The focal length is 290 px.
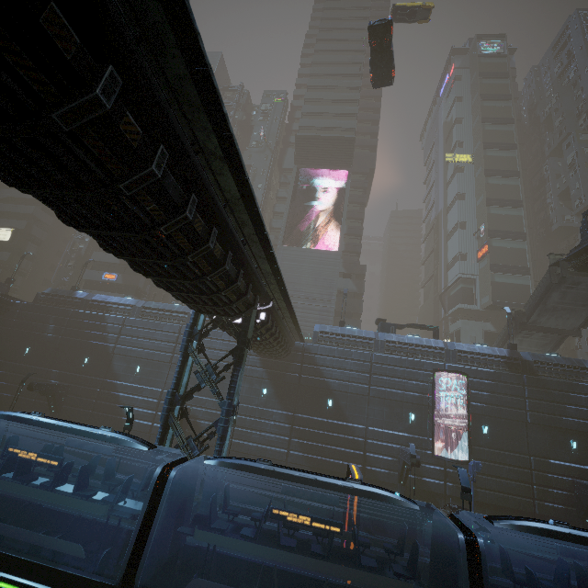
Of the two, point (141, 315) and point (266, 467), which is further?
point (141, 315)

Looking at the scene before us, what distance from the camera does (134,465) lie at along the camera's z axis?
23812mm

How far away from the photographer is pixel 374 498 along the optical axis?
8.34 metres

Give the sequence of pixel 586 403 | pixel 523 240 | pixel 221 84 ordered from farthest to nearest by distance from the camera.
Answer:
pixel 221 84
pixel 523 240
pixel 586 403

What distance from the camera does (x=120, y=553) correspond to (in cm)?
906

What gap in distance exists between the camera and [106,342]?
2850cm

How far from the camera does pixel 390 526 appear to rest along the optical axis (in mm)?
20219

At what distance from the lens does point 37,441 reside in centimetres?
2569

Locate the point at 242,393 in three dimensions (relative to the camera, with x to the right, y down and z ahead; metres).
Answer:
(-4.55, 8.74, 25.77)

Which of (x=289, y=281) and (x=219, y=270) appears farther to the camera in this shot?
(x=289, y=281)

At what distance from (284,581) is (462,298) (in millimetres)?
47067

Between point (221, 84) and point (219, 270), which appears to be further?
point (221, 84)

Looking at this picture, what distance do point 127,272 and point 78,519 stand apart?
126 feet

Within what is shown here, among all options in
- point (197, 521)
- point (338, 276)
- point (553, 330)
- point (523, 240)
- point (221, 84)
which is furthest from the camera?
point (221, 84)

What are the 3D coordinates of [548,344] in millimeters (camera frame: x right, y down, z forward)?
(26381, 5295, 30531)

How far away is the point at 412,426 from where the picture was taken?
23578 mm

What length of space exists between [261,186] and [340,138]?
14.4 metres

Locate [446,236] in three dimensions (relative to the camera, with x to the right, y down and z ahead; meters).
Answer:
(28.82, -10.88, 55.72)

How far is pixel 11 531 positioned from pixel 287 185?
50.0 meters

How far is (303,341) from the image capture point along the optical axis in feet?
87.9

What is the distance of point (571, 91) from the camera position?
185ft

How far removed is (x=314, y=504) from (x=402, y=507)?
249 inches

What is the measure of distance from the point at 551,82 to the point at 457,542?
9068 cm
